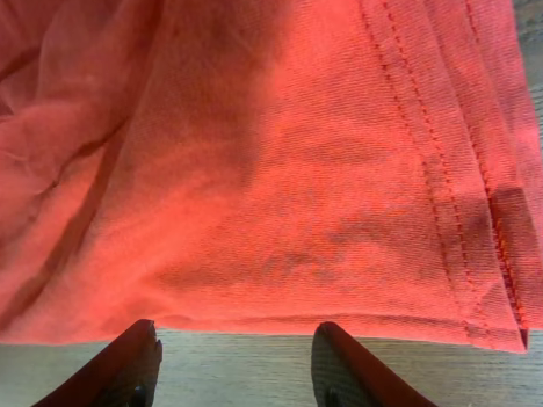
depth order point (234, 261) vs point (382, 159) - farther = point (234, 261)
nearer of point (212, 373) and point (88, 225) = point (88, 225)
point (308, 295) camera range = 15 cm
